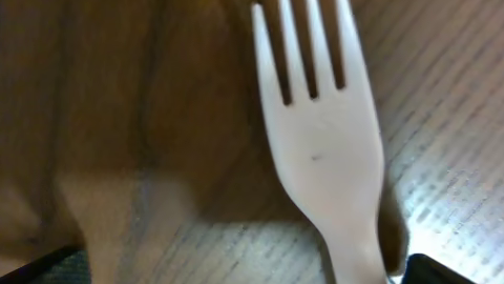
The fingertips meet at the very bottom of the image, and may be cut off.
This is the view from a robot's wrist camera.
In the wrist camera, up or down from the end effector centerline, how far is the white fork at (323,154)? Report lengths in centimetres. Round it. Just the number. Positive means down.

-4

